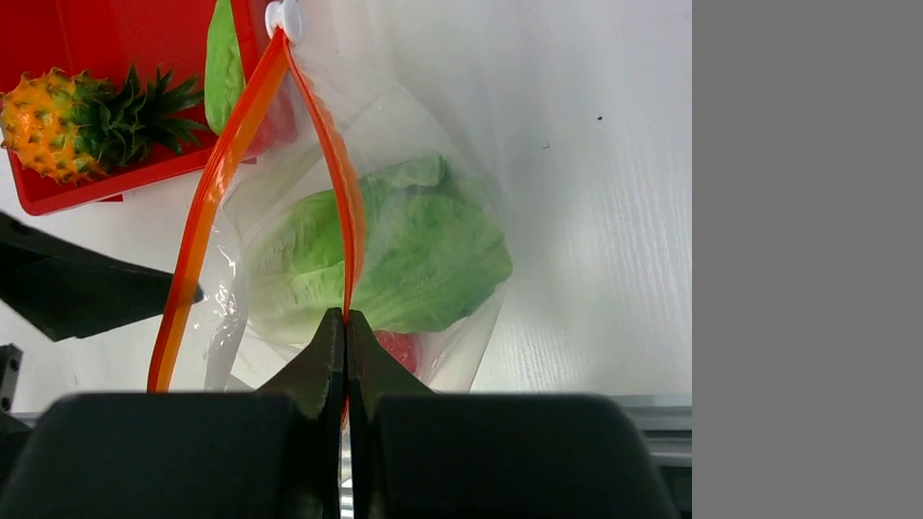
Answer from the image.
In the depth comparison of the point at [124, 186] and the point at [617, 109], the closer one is the point at [617, 109].
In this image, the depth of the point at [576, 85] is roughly 0.287 meters.
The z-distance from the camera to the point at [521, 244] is 0.315 meters.
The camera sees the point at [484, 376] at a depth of 0.340 meters.
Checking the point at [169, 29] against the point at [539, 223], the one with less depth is the point at [539, 223].
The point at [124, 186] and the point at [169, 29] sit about 0.168 meters from each other.
